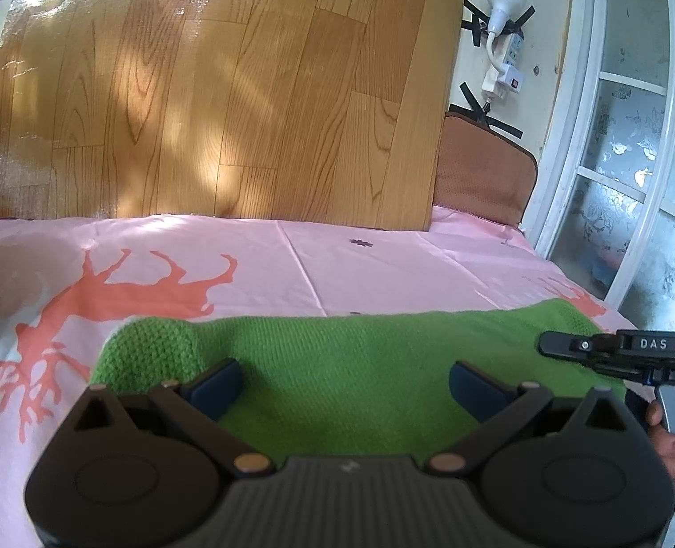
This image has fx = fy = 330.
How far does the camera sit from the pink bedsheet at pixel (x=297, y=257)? I'd say 0.360 meters.
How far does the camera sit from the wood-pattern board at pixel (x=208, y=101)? I'd say 0.385 meters.
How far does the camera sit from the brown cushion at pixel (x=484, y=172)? I'd say 0.605 meters.
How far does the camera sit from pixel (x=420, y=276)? I'd say 0.382 meters.
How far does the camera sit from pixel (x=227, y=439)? I'd say 0.067 meters.
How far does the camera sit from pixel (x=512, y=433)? I'd say 0.065 meters.
